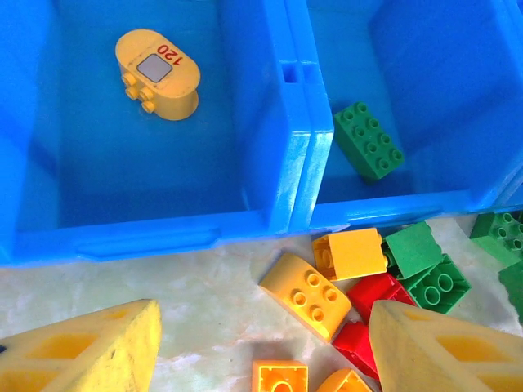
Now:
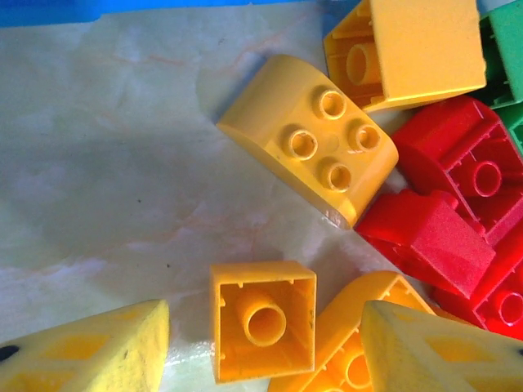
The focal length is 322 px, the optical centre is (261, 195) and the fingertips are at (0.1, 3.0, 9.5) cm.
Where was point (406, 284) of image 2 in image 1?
[356, 375]
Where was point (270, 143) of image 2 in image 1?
[285, 297]
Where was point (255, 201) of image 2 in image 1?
[276, 325]
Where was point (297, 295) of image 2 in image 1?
[298, 377]
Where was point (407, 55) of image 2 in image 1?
[346, 258]
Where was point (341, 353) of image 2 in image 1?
out of view
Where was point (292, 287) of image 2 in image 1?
[295, 373]
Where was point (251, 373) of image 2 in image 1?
out of view
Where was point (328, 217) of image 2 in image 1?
[315, 336]
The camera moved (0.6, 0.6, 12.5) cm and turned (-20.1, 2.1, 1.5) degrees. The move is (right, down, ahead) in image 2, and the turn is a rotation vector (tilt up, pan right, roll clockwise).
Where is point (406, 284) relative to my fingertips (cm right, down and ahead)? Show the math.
Match in image 1: (356, 375)
Lens distortion: small
With the camera's turn undone = (356, 375) rotated by (20.1, -2.1, -1.5) degrees = (336, 244)
Shift in x = 336 - 406 = -70 px
Pixels from centre = 336 - 261 = 75 px
Depth = (focal length * move right - pixels from centre * move ahead) / shift = (322 * 0.6 - 75 * 12.5) / (-70) = (193.2 - 937.5) / (-70) = -744.3 / (-70) = 10.6 cm
Right of the camera = (x - centre x) * depth / focal length = (406 - 261) * 10.6 / 322 = 4.8 cm
Down from the camera = (y - centre y) * depth / focal length = (284 - 195) * 10.6 / 322 = 2.9 cm
From the fingertips = (right, down, depth) - fingertips = (4.8, 2.9, 10.6) - (0.1, 3.0, 9.5) = (4.7, -0.1, 1.1) cm
Between the fingers? maybe
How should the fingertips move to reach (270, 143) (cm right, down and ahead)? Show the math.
Match in image 1: (285, 297)
Lens distortion: small
With the camera's turn undone = (285, 297) rotated by (20.1, -2.1, -1.5) degrees = (273, 180)
Shift in y = 180 - 143 = 37 px
Pixels from centre = 180 - 195 = -15 px
Depth = (focal length * move down - pixels from centre * move ahead) / shift = (322 * 0.6 - (-15) * 12.5) / 37 = (193.2 - (-187.5)) / 37 = 380.7 / 37 = 10.3 cm
Right of the camera = (x - centre x) * depth / focal length = (270 - 261) * 10.3 / 322 = 0.3 cm
Down from the camera = (y - centre y) * depth / focal length = (143 - 195) * 10.3 / 322 = -1.7 cm
From the fingertips = (right, down, depth) - fingertips = (0.3, -1.7, 10.3) - (0.1, 3.0, 9.5) = (0.2, -4.7, 0.8) cm
Between the fingers? no
